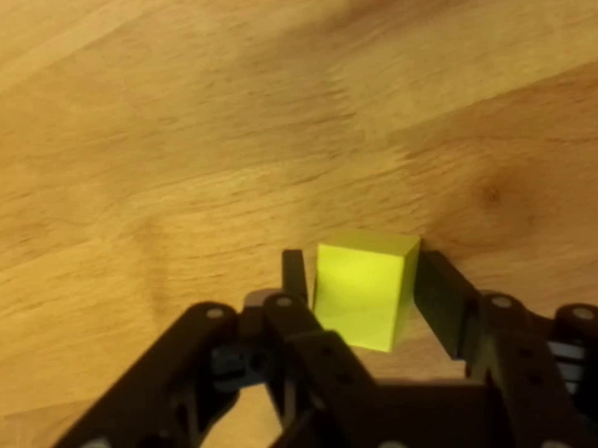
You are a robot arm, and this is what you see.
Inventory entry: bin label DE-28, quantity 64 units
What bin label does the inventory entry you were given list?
DE-28

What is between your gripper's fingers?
a yellow-green block

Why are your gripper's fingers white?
They aren't white; my gripper's fingers are black.

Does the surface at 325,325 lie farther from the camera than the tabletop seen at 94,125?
Nope.

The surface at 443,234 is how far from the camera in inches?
6.6 inches.

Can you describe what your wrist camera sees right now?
A yellow-green block sits between the black fingers of my gripper. Below it is a light brown wooden surface with visible grain, which fills the rest of the view.

